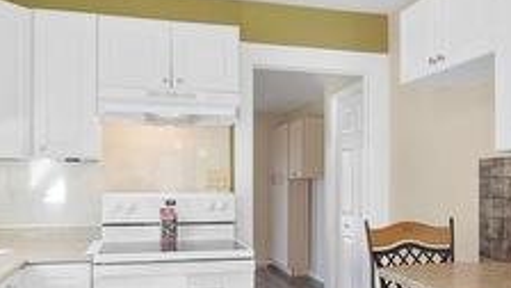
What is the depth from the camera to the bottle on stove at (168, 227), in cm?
305.7
